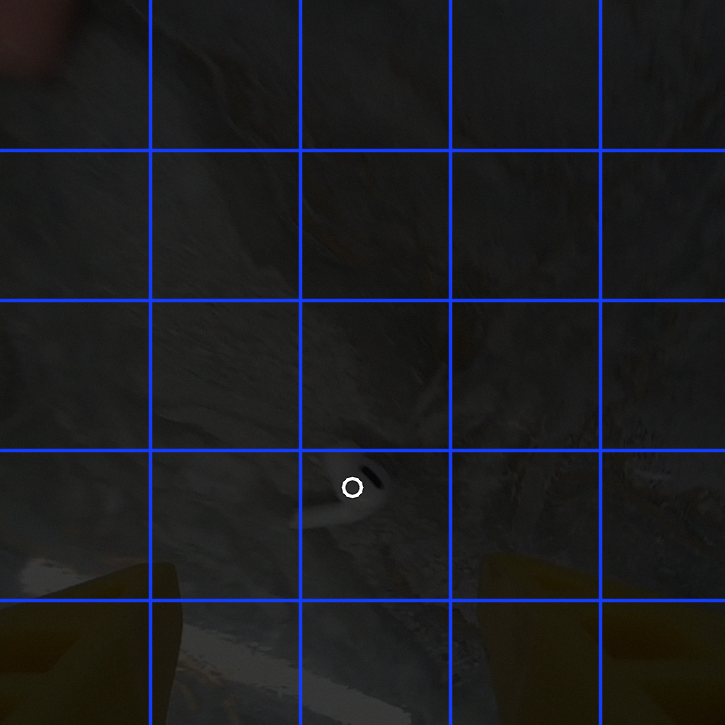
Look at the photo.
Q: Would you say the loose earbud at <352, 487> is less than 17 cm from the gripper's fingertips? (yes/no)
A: yes
